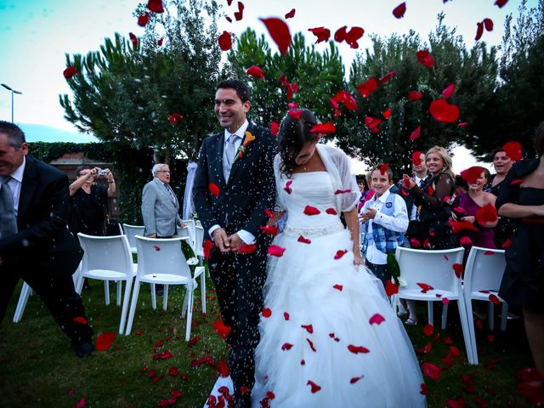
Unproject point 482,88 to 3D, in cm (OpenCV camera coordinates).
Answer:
(843, -461, 1488)

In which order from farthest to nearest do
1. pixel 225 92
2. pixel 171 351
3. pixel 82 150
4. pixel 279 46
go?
pixel 82 150, pixel 171 351, pixel 225 92, pixel 279 46

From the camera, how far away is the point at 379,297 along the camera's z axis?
2494 millimetres

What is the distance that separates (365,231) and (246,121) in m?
2.19

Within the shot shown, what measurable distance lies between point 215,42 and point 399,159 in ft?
27.2

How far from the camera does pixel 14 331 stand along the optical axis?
4051mm

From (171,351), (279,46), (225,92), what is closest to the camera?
(279,46)

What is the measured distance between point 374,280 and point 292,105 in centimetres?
184

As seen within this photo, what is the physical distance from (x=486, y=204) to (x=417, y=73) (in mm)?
12347

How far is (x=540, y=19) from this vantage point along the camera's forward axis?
14.9m

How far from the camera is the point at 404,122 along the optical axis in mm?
14766

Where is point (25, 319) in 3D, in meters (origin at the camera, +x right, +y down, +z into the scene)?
(-2.97, 1.39, 4.49)

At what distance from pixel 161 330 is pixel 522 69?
673 inches

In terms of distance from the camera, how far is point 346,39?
271cm

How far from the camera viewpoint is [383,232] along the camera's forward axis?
399 centimetres

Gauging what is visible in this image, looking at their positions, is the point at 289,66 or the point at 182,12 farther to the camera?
the point at 289,66

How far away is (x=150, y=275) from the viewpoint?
399 cm

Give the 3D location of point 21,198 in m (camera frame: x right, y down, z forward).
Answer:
(-1.92, -0.04, 2.85)

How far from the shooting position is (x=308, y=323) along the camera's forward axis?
236 centimetres

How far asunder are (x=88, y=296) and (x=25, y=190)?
316cm

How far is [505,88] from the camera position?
601 inches

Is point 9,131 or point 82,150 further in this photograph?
point 82,150
